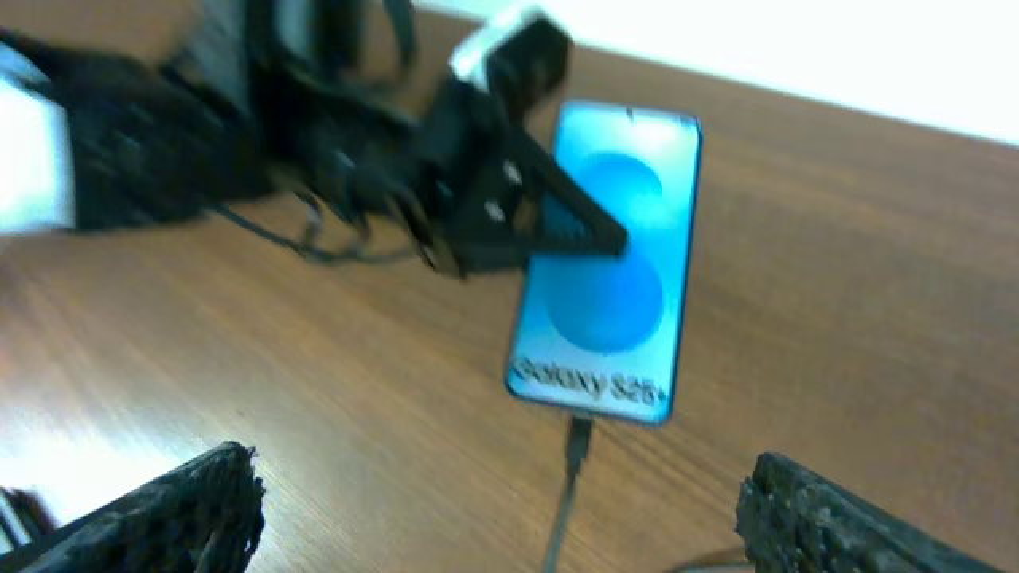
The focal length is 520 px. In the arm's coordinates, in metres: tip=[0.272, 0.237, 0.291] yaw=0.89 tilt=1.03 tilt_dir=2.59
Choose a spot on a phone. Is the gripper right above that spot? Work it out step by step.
Phone: pixel (593, 365)
Going straight down, the gripper lands: below the image
Offset right in the image ≈ 0.014 m
Offset up in the image ≈ 0.075 m
Image right, in the arm's axes = (cos(yaw), sin(yaw)) = (cos(0.89), sin(0.89)) = (0.629, 0.777)
Image up, in the arm's axes = (-sin(yaw), cos(yaw)) = (-0.777, 0.629)
Move = offset right × image right + offset up × image up = 0.014 × (0.629, 0.777) + 0.075 × (-0.777, 0.629) = (-0.049, 0.058) m
Target = tip + move = (0.272, 0.237) + (-0.049, 0.058) = (0.223, 0.295) m
Length of the move = √((-0.049)² + 0.058²) = 0.076 m
Lined up (within 0.02 m)? 0.076 ≥ 0.02, so no
